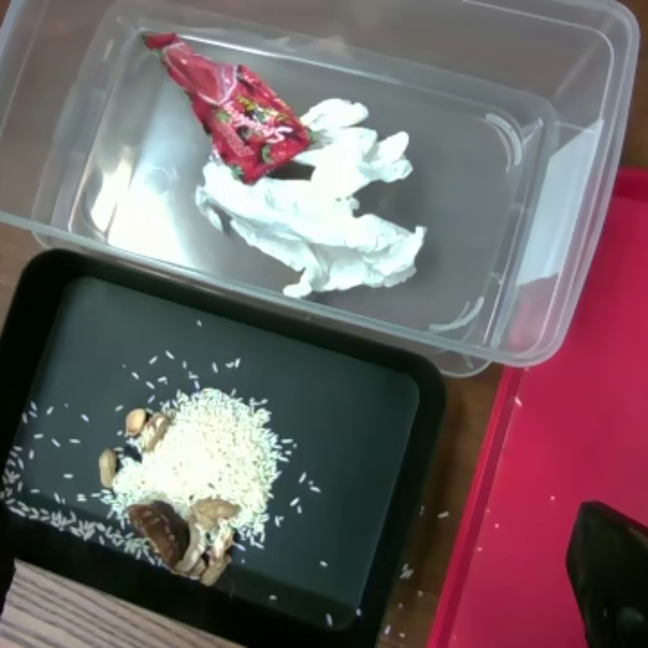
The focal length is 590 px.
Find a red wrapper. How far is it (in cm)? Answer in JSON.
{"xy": [238, 105], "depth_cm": 37.5}
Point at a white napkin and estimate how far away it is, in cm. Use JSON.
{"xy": [326, 206], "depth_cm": 34.4}
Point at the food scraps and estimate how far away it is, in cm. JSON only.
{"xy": [195, 458], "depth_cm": 37.3}
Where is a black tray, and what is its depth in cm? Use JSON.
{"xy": [333, 405], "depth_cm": 37.2}
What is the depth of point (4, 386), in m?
0.37
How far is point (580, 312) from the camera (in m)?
0.36
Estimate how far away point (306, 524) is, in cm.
36.6
